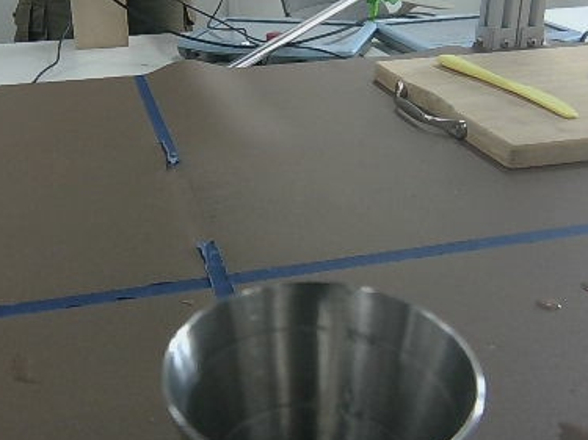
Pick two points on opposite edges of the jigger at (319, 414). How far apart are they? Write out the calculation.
Physical size: about 6.8 cm
Edge pixels: (170, 414), (480, 414)
Apparent size = 480 - 170 = 310 px
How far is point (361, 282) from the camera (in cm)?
35.5
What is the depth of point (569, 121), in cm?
52.0
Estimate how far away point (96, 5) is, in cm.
126.1
